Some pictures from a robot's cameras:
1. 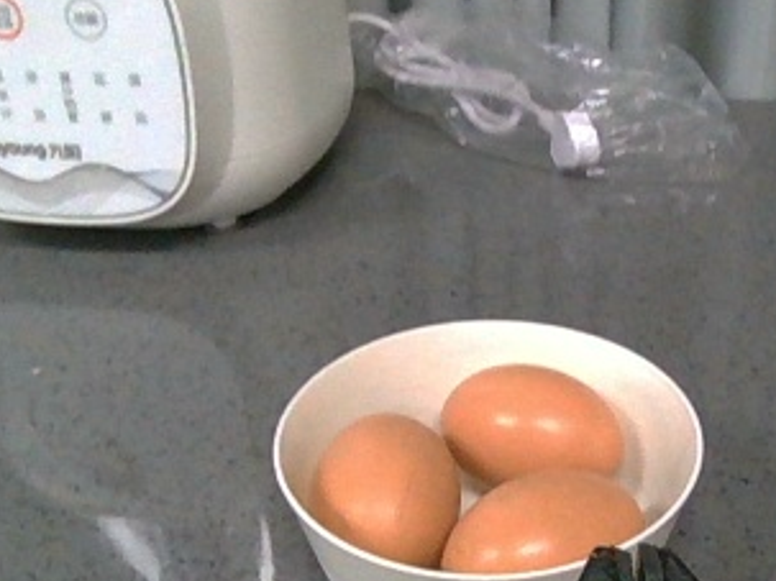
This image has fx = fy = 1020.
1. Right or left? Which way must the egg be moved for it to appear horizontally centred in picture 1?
left
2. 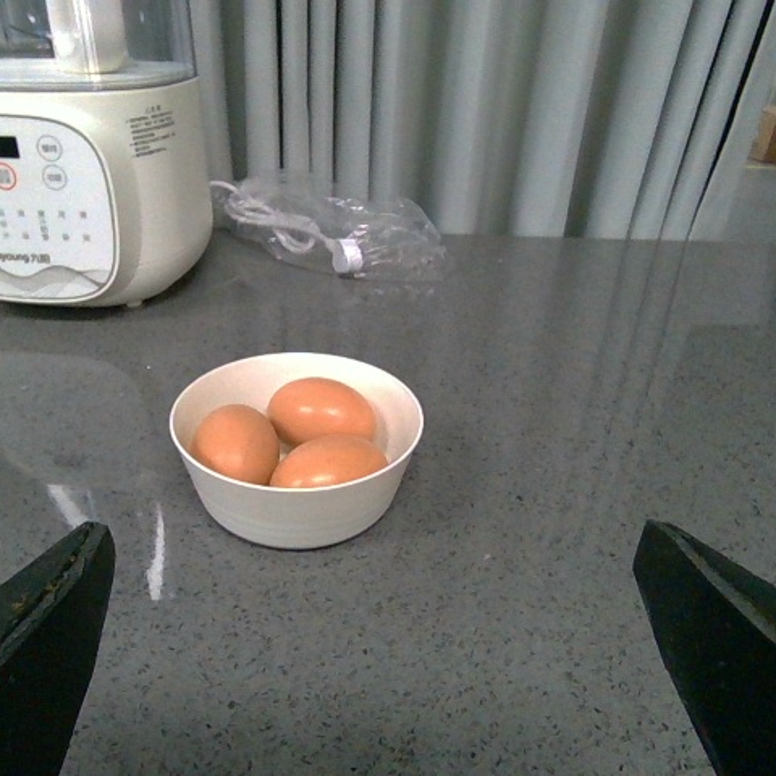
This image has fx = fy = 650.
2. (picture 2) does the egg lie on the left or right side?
left
